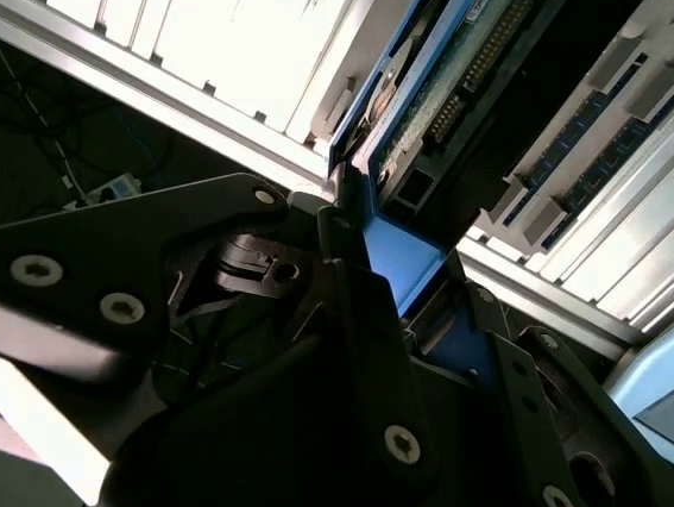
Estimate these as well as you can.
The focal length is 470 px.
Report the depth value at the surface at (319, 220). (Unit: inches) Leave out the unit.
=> 5
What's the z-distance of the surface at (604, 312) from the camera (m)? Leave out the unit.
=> 0.41
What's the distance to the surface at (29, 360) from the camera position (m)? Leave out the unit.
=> 0.07
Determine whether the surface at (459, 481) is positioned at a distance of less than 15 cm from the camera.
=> yes
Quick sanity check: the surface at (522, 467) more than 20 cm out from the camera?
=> no
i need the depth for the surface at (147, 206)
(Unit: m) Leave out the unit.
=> 0.09
